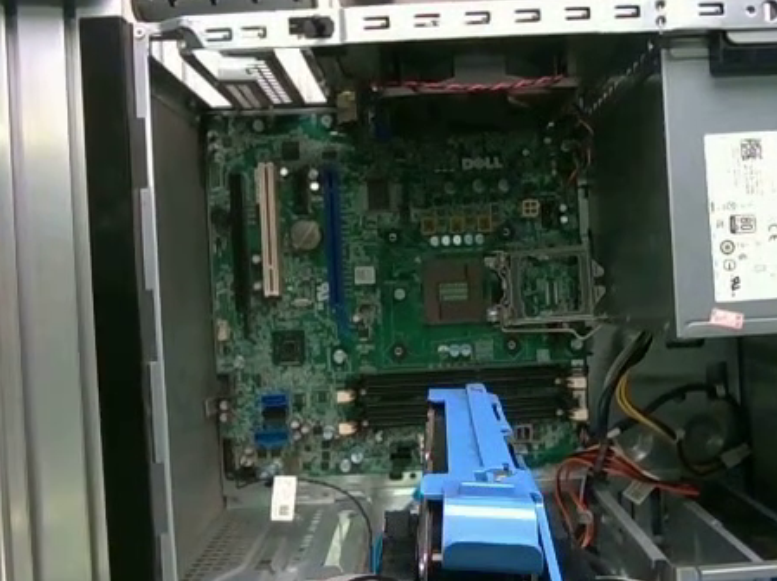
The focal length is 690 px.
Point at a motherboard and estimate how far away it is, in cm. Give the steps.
Pixel: (393, 261)
Edge pixels: (213, 297), (597, 290)
Size in pixels = √((597 − 213)² + (297 − 290)²) = 384 px
Physical size ≈ 24.7 cm
Distance from the camera = focal length × physical size ÷ size in pixels = 690 × 24.7 ÷ 384 = 44.4 cm
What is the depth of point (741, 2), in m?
0.300
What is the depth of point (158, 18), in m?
0.338
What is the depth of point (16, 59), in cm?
46.3
